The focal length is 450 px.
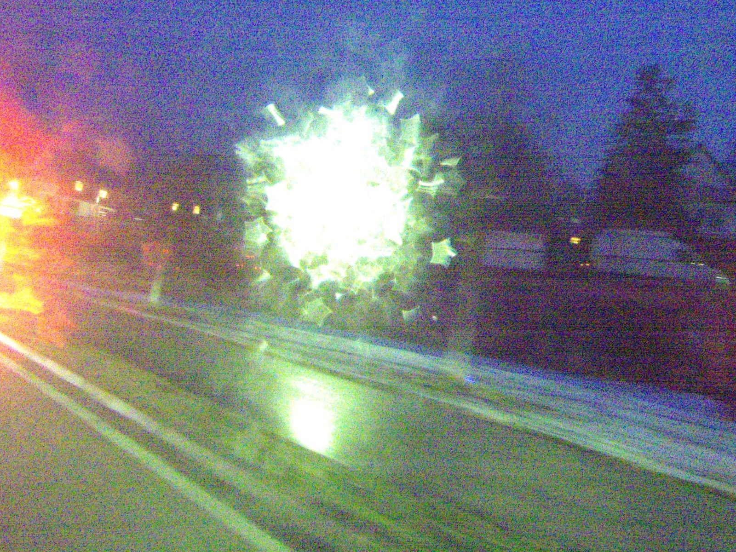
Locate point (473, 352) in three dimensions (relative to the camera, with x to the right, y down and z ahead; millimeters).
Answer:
(4515, 3124, 19019)

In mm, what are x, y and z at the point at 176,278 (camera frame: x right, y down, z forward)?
(-10832, 150, 26685)

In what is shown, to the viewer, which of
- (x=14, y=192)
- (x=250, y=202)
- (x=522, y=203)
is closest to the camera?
(x=522, y=203)

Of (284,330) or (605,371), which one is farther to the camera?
(605,371)

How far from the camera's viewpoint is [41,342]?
22.1 ft

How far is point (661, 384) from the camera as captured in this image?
53.5ft

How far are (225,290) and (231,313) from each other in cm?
665

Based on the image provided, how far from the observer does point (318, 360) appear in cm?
903

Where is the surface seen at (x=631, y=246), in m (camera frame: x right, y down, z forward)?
(12.79, -1.39, 21.24)

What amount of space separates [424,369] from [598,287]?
1162cm

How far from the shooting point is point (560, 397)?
9.25 metres

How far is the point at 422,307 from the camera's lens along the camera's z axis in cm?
2113

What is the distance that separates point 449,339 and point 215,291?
1314cm

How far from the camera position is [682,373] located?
1503 centimetres

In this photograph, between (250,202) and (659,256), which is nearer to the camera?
(659,256)

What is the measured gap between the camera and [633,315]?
699 inches

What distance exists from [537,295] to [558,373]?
4754 mm

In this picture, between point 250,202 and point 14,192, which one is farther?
point 250,202

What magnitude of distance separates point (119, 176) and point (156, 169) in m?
65.3

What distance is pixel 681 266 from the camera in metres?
20.3

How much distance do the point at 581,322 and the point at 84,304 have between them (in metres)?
17.4

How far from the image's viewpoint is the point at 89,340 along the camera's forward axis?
7228 mm

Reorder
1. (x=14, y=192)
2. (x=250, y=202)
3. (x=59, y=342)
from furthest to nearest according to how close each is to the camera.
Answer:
1. (x=250, y=202)
2. (x=14, y=192)
3. (x=59, y=342)
